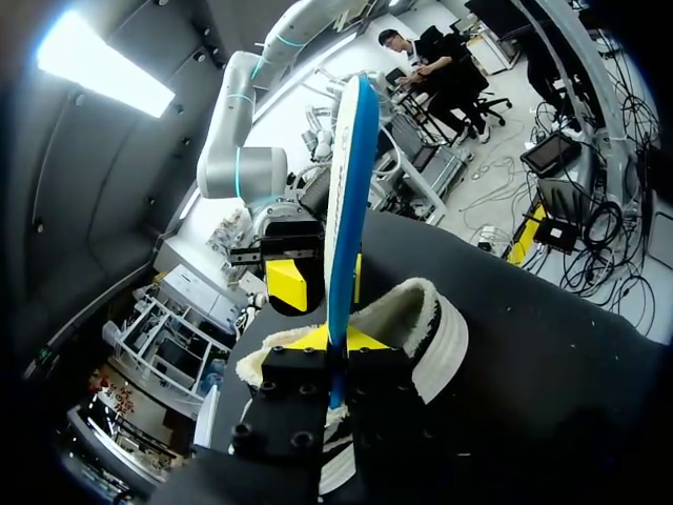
> In this picture, how far from the camera is the spot at (433, 222)?
1.49 m
> How far away from the viewer does the spot at (227, 331) sit?
3.24 m
> Depth check: which is nearer the camera, the spot at (221, 359) or the spot at (467, 365)?
the spot at (467, 365)
> Can you tell if the spot at (385, 195) is closer to the camera than the spot at (210, 299)? Return a boolean.
true
> Say the depth of the spot at (183, 120).
2.68 m
